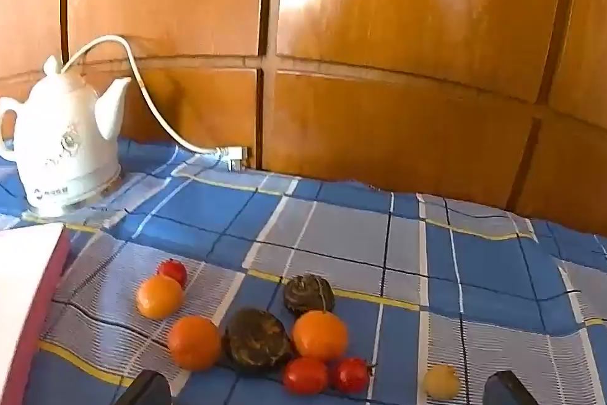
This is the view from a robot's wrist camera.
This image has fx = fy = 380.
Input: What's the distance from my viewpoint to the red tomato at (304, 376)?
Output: about 0.253 metres
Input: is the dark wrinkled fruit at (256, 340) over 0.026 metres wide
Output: yep
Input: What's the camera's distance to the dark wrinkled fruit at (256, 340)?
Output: about 0.266 metres
